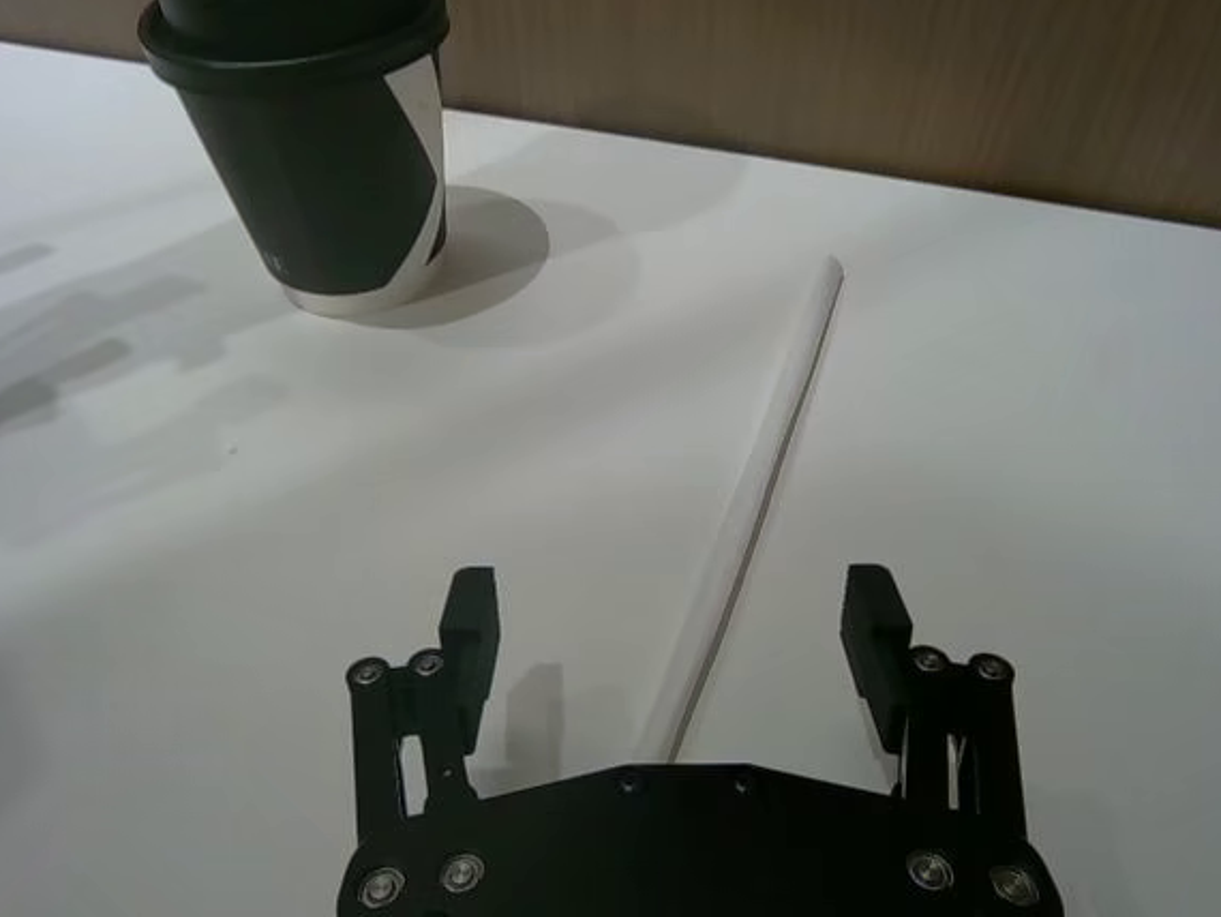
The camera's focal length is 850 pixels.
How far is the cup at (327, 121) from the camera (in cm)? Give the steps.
True size ~ 7.1 cm
Endpoints: (191, 121), (440, 121)
Apparent size = 440 - 191 = 249 px
Depth = focal length * true size / apparent size = 850 * 7.1 / 249 = 24.2 cm
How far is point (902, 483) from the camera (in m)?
0.243
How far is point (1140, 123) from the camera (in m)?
0.316
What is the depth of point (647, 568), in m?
0.223
